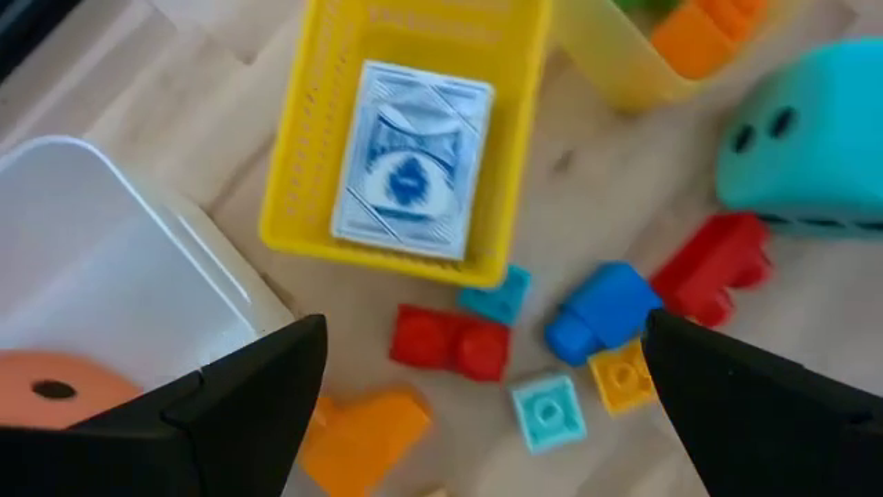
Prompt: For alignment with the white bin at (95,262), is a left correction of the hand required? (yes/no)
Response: Yes.

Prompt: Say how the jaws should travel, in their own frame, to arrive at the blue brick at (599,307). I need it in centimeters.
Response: The TCP reaches the blue brick at (599,307) after a tool-frame translation of 7.0 cm to the right, 5.1 cm down and 11.3 cm forward.

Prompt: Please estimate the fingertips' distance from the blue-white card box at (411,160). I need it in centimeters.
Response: 13.3 cm away.

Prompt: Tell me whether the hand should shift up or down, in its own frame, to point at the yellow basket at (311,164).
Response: It's up.

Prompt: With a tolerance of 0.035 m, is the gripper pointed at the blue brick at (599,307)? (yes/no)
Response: No.

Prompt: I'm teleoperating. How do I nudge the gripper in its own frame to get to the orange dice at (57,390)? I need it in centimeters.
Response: Move the gripper 19.0 cm to the left, 7.4 cm down and 7.3 cm forward.

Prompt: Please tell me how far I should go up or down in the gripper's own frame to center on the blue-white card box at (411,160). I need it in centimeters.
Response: Go 2.2 cm up.

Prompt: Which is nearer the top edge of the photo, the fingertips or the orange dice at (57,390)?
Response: The fingertips are closer to the top edge than the orange dice at (57,390).

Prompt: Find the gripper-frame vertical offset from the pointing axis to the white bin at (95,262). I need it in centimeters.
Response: The up/down offset of the white bin at (95,262) from the tool axis, in the gripper frame, is 3.5 cm down.

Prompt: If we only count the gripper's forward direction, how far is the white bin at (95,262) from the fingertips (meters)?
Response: 0.134 m forward.

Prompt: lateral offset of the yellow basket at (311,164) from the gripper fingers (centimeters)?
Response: 7.8 cm to the left, more or less.

